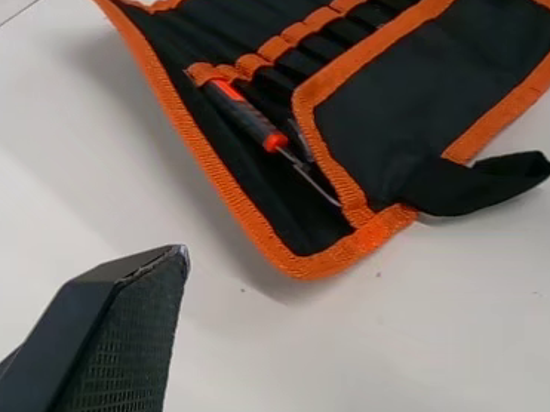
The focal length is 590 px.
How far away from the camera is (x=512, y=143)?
231 mm

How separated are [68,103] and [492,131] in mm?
187

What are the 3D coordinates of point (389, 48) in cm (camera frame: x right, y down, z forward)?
(5.0, -7.0, 25.3)

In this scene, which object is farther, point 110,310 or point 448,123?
point 448,123

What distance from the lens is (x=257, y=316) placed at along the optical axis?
0.651 ft

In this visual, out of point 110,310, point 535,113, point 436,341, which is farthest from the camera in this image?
point 535,113

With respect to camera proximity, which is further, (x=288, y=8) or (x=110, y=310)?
(x=288, y=8)

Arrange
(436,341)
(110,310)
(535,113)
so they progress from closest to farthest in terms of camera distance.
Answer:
(110,310) < (436,341) < (535,113)

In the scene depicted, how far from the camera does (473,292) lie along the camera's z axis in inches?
7.64

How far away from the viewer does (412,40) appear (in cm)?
25.4

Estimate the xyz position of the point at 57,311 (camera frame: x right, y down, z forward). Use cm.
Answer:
(-2.6, 1.3, 7.3)

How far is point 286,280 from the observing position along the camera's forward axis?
20.6cm

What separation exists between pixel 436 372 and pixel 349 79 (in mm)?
125

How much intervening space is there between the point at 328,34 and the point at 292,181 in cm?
8.8

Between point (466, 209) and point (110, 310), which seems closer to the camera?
point (110, 310)

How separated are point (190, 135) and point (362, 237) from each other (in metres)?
0.076

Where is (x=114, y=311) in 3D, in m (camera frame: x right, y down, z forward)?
(-0.019, 0.013, 0.074)

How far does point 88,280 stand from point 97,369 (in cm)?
1.4

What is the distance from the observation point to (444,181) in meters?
0.209

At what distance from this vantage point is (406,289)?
198 mm

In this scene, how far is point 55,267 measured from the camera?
0.222 metres

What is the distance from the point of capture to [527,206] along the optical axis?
212 millimetres

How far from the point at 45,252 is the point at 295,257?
98mm
